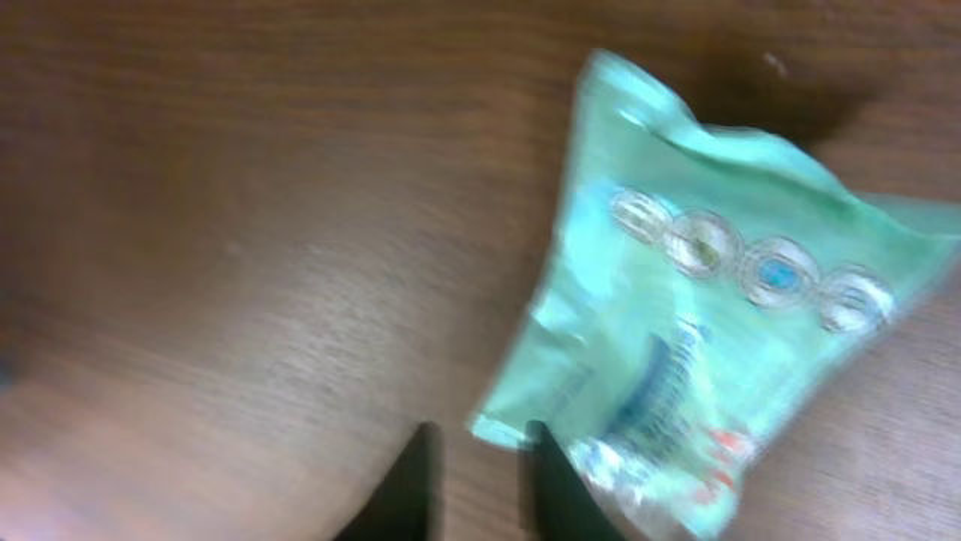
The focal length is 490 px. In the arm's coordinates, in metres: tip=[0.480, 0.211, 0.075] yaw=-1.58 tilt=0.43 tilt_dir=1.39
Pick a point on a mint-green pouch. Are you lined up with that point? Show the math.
Mint-green pouch: pixel (732, 271)
Where the gripper would land: (567, 309)
Offset right in the picture ≈ 0.044 m
Offset up in the picture ≈ 0.021 m
Picture right, in the arm's axes = (cos(yaw), sin(yaw)) = (cos(-1.58), sin(-1.58)) = (-0.009, -1.000)
Picture up, in the arm's axes = (-sin(yaw), cos(yaw)) = (1.000, -0.009)
Move = offset right × picture right + offset up × picture up = 0.044 × (-0.009, -1.000) + 0.021 × (1.000, -0.009) = (0.021, -0.044) m
Target = tip + move = (0.480, 0.211) + (0.021, -0.044) = (0.501, 0.167) m
Length of the move = √(0.021² + (-0.044)²) = 0.049 m
Lined up (within 0.02 m)? 0.049 ≥ 0.02, so no
